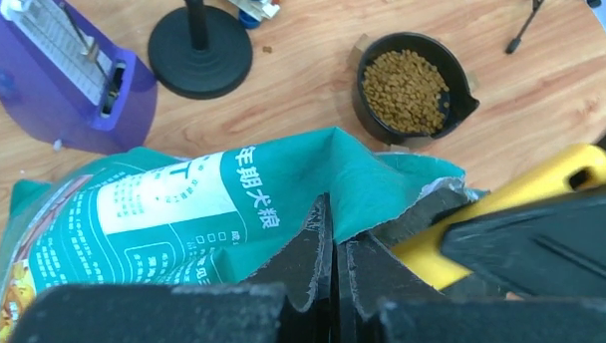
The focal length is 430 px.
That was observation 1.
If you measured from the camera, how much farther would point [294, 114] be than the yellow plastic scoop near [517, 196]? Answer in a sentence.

Depth-wise, point [294, 114] exceeds the yellow plastic scoop near [517, 196] by 31.4cm.

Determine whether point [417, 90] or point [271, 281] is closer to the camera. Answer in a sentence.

Of point [417, 90] and point [271, 281], the one in front from the camera's view is point [271, 281].

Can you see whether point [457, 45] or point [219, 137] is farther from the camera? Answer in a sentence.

Comparing point [457, 45] with point [219, 137], the object at greater depth is point [457, 45].

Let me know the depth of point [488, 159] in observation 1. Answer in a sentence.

Point [488, 159] in observation 1 appears at a camera distance of 50.2cm.

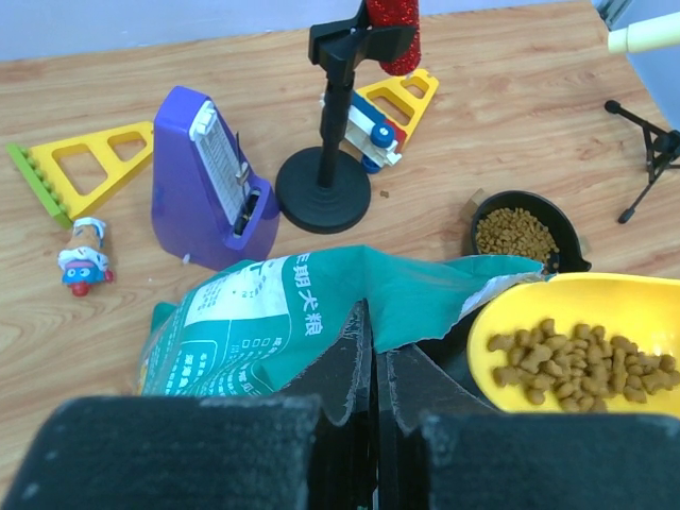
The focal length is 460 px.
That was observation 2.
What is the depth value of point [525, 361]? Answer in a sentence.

As far as I can tell, point [525, 361] is 15.9cm from the camera.

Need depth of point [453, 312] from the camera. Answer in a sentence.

Relative to the camera, point [453, 312] sits at a depth of 12.2cm.

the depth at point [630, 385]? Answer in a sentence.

In this image, the depth of point [630, 385] is roughly 16.6cm.

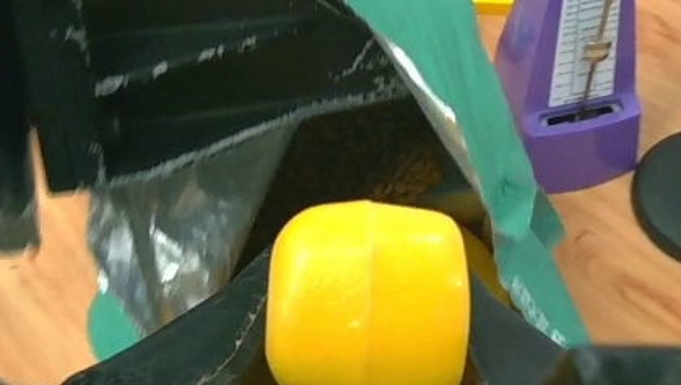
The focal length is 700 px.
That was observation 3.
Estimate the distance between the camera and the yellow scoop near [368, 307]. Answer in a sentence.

The depth of the yellow scoop near [368, 307] is 7.9cm.

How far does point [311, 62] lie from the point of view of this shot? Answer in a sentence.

The camera is separated from point [311, 62] by 14.9cm.

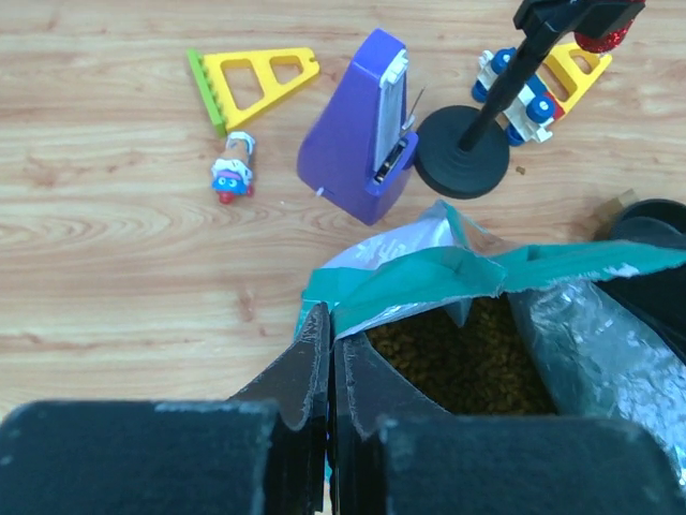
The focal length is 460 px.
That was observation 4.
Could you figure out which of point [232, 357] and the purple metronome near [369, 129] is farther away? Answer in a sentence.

When point [232, 357] and the purple metronome near [369, 129] are compared by camera distance, the farther is point [232, 357].

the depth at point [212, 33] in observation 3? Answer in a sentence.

The distance between the lens and point [212, 33] in observation 3 is 13.5cm.

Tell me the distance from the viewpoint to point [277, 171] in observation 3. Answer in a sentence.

The distance from the camera to point [277, 171] in observation 3 is 16.0cm.

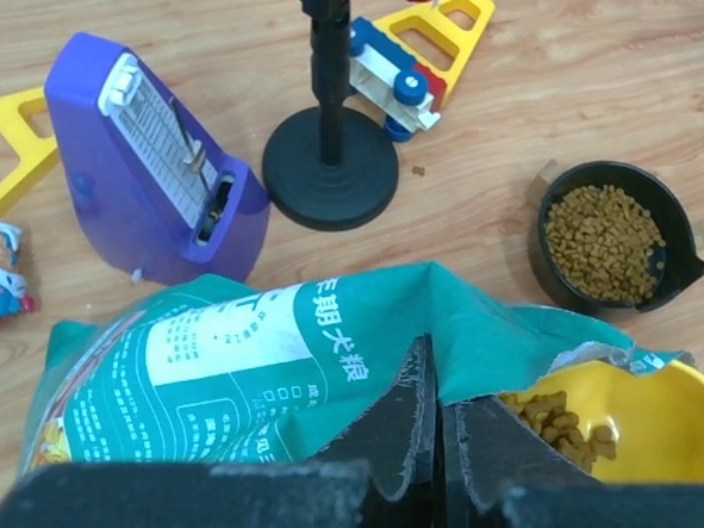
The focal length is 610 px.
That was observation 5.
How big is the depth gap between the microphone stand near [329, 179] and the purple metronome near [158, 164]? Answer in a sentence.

The difference in camera distance, the microphone stand near [329, 179] minus the purple metronome near [158, 164], is 13.3cm.

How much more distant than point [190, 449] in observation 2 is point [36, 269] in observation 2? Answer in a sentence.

Measured from the camera, point [36, 269] in observation 2 sits behind point [190, 449] in observation 2 by 44.1cm.

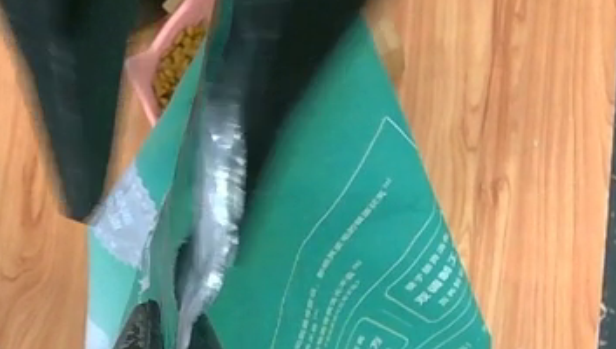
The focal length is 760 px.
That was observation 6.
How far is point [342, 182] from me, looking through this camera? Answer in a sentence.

In camera coordinates, point [342, 182] has a depth of 18.9cm.

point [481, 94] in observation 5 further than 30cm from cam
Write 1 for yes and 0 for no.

1

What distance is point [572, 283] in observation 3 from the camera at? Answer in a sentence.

The camera depth at point [572, 283] in observation 3 is 46.6cm.

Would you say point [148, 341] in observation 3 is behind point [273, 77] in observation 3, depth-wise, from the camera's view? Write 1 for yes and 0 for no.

0

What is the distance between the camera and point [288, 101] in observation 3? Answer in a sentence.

In camera coordinates, point [288, 101] in observation 3 has a depth of 15.4cm.

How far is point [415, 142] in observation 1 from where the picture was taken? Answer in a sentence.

The distance between the lens and point [415, 142] in observation 1 is 44.4cm.

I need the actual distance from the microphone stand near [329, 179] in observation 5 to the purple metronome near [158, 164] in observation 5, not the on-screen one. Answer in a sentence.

The microphone stand near [329, 179] in observation 5 and the purple metronome near [158, 164] in observation 5 sit about 16.1cm from each other.

